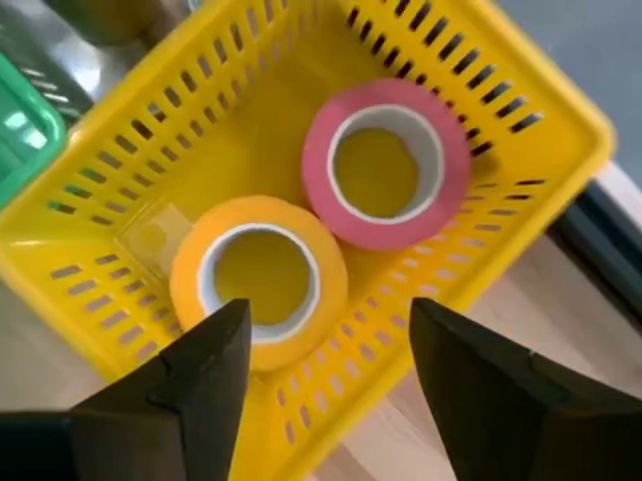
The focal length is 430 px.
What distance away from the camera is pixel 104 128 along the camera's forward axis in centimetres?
11.8

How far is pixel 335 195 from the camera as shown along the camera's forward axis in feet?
0.492

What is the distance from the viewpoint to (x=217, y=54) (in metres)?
0.139

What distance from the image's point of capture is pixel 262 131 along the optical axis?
0.172 m

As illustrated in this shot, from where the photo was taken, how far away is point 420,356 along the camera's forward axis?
0.327 feet

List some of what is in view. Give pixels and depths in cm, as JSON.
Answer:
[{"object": "yellow basket", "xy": [100, 201], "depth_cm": 14.4}, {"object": "pink tape roll", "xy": [385, 159], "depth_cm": 17.6}, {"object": "yellow tape roll", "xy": [258, 278], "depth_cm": 17.1}]

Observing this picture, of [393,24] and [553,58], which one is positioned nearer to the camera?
[393,24]

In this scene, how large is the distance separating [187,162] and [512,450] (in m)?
0.143

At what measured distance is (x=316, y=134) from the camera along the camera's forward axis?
5.91 inches

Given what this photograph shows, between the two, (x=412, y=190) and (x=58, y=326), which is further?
(x=412, y=190)

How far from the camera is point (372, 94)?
15.1cm

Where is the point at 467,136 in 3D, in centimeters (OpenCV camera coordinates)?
(5.4, -3.8, 16.2)

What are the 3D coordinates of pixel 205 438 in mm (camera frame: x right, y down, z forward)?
(-19, 32, 69)

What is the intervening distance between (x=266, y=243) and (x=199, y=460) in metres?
0.110

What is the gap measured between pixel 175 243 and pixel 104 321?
4.9 cm

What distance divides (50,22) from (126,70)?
36 millimetres

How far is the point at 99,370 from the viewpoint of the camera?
0.114 metres

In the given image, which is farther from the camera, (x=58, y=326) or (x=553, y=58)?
(x=553, y=58)
